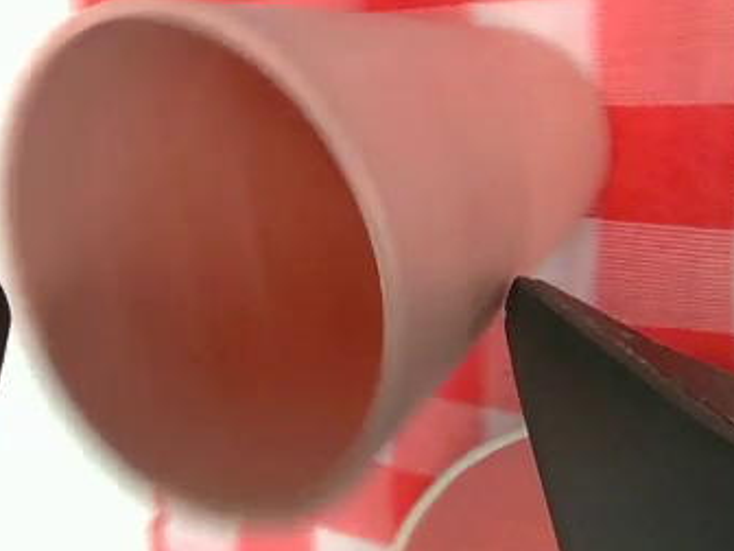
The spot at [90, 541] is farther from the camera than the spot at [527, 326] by 23.2 centimetres.
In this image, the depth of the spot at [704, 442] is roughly 8.9 centimetres.
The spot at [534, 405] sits 14.2 centimetres from the camera.
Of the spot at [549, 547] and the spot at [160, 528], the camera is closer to the spot at [549, 547].
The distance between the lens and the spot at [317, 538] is 30.6 centimetres.
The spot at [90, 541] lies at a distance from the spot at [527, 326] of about 29.6 centimetres.
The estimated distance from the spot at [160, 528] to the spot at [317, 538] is 7.2 centimetres.
